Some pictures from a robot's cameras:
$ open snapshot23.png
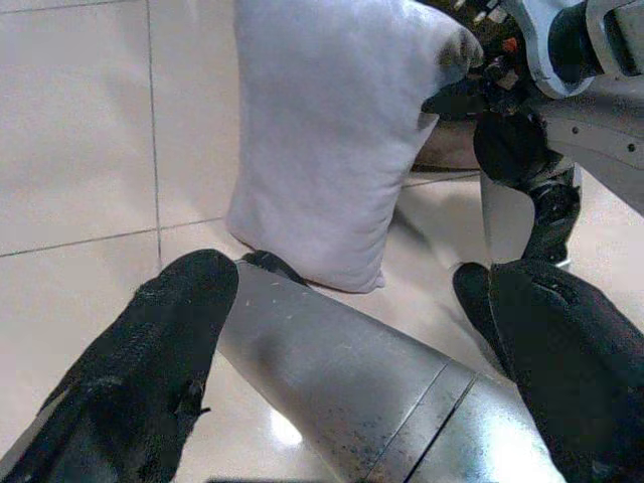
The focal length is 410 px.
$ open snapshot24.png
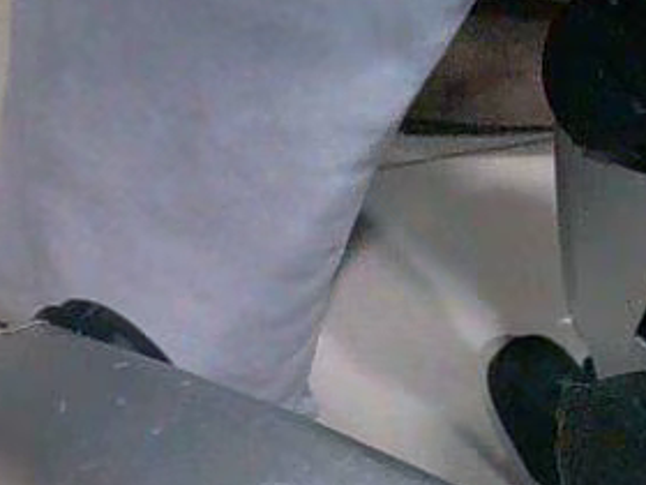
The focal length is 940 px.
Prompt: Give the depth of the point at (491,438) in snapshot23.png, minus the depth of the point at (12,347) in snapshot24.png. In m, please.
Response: -0.146 m

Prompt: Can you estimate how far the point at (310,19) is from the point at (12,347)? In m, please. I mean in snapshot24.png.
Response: around 0.226 m

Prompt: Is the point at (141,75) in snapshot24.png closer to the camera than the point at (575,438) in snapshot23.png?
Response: no

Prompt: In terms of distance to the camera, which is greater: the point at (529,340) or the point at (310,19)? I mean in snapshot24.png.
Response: the point at (529,340)

